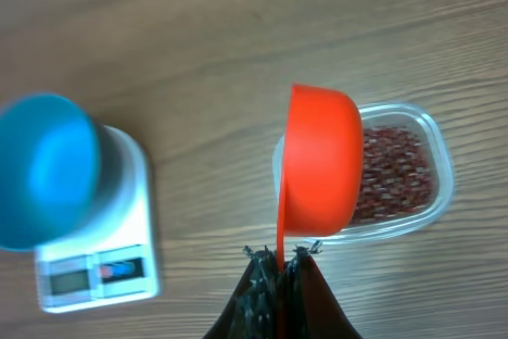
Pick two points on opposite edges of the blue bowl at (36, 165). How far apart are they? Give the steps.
Real size ~ 16.7 cm
Edges: (16, 250), (55, 94)
Size in pixels = sqrt((55 - 16)**2 + (250 - 94)**2) = 161 px
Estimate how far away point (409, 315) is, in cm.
35.1
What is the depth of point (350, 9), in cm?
44.1
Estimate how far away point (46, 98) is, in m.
0.39
